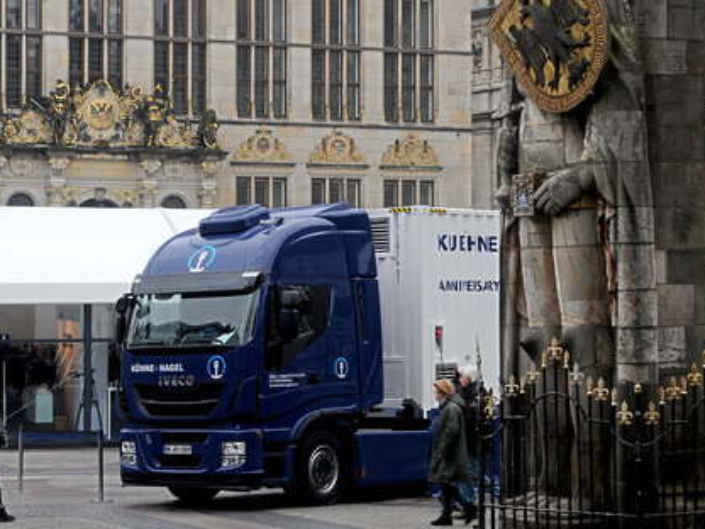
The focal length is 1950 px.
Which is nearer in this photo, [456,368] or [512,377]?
[512,377]

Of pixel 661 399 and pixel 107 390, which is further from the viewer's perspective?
pixel 107 390

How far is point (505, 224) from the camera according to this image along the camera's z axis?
16.1 m

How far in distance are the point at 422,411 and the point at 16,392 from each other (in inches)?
550

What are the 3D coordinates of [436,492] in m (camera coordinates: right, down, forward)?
(1.01, 2.76, 23.59)

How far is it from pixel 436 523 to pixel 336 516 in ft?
4.78

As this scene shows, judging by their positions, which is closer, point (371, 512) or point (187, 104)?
point (371, 512)

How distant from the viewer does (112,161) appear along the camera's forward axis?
1974 inches

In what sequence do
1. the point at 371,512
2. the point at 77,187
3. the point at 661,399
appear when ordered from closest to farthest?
the point at 661,399, the point at 371,512, the point at 77,187

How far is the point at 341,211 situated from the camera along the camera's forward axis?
23.4 m

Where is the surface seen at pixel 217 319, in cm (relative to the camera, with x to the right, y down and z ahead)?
(-153, 63, 2227)

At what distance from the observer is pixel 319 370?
22644mm

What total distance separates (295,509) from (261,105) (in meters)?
31.3

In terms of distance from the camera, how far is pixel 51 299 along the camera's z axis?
110ft

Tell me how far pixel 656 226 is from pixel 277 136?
37.8m

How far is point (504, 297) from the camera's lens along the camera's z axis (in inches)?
633

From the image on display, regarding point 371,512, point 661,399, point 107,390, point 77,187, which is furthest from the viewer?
point 77,187

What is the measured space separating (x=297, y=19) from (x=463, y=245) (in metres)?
29.9

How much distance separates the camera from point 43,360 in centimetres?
3592

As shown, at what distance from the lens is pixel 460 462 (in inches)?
795

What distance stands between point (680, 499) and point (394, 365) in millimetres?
9127

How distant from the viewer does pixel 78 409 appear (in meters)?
35.8

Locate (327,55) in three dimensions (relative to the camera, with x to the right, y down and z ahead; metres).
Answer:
(-0.67, -5.74, 53.54)
